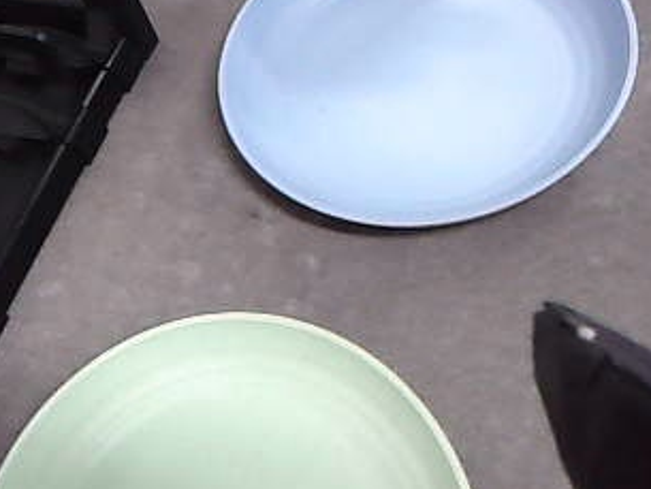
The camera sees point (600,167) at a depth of 45.3 centimeters.
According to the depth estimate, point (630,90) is 47.0 centimeters from the camera.
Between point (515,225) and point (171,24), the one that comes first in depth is point (515,225).
